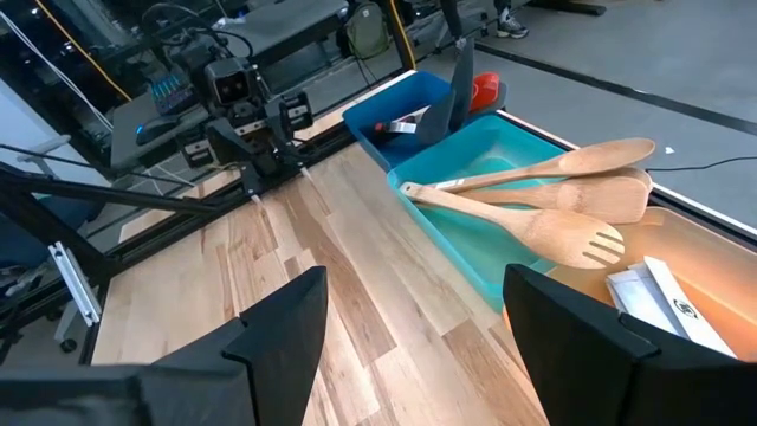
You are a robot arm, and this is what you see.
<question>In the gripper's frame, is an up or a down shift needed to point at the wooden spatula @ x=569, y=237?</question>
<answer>Down.</answer>
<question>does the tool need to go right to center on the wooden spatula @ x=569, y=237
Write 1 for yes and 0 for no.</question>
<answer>1</answer>
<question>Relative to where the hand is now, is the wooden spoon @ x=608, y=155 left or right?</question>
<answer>Right.</answer>
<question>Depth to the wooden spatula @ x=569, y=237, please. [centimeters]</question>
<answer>34.7 centimeters.</answer>
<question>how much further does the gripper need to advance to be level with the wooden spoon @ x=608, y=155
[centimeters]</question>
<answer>28.4 centimeters.</answer>
